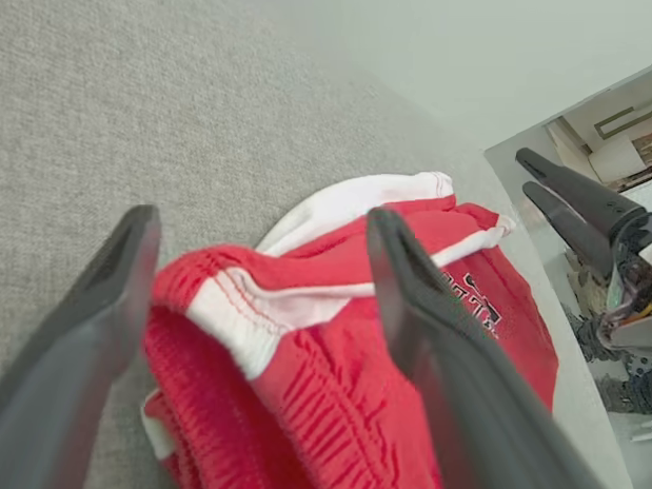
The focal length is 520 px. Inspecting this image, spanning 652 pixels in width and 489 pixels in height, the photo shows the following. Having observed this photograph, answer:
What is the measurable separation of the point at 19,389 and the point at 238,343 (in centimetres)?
5.9

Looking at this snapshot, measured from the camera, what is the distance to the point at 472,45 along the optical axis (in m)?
0.880

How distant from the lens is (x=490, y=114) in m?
1.098

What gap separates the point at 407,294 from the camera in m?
0.087

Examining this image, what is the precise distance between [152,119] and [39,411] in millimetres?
141

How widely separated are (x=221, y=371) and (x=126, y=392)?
0.029 m

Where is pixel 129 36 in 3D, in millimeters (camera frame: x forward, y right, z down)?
(190, -78, -84)

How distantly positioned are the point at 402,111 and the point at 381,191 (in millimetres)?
190

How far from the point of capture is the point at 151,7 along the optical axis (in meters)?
0.212

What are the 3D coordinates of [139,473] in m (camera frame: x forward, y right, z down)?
(0.132, -0.048, 0.059)

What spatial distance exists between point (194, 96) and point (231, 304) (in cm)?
12.2

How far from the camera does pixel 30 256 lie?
0.413ft

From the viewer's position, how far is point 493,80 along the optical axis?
988mm

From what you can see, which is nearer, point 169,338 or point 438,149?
point 169,338

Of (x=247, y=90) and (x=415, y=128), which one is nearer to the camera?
(x=247, y=90)

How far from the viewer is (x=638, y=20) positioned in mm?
925

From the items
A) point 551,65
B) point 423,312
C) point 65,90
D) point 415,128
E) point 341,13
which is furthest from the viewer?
point 551,65

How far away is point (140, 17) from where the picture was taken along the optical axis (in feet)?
0.663

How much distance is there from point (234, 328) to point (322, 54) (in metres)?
0.296

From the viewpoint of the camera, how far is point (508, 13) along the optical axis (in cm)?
83.0

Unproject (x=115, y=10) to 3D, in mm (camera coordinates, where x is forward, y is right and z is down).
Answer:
(191, -85, -95)

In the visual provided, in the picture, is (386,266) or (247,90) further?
(247,90)

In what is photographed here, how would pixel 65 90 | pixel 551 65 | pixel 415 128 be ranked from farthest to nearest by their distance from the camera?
pixel 551 65 > pixel 415 128 > pixel 65 90
